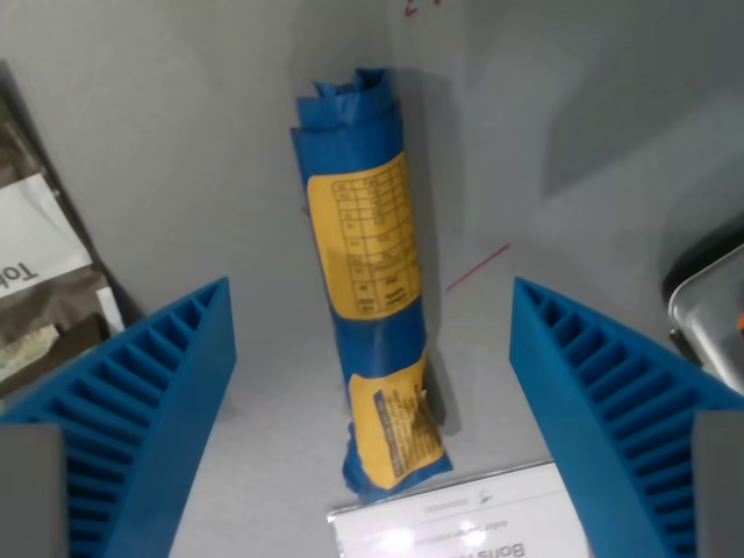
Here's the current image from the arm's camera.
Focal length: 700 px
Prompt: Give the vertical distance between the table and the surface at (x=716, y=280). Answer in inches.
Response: 0.6

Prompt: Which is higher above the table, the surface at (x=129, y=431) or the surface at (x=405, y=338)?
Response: surface at (x=129, y=431)

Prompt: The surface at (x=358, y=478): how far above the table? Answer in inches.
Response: 1.0

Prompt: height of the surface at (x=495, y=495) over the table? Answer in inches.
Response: 0.0

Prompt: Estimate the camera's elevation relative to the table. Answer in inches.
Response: 9.5

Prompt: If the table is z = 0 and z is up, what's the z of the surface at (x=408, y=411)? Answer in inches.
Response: 1.2

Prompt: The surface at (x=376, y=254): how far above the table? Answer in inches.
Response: 1.3

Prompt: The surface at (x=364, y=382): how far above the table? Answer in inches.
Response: 1.2

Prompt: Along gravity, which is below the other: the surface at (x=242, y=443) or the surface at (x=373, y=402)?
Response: surface at (x=242, y=443)

